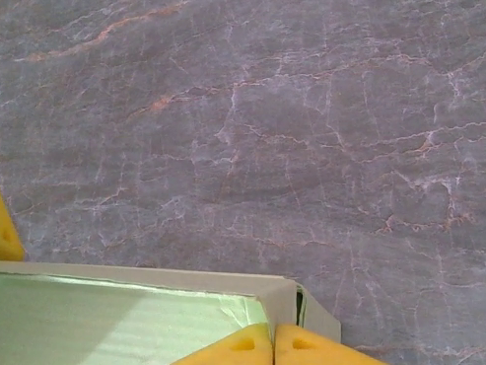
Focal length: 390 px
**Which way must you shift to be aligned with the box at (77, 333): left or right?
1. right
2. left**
2

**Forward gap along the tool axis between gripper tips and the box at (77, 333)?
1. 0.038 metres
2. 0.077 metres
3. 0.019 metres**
3

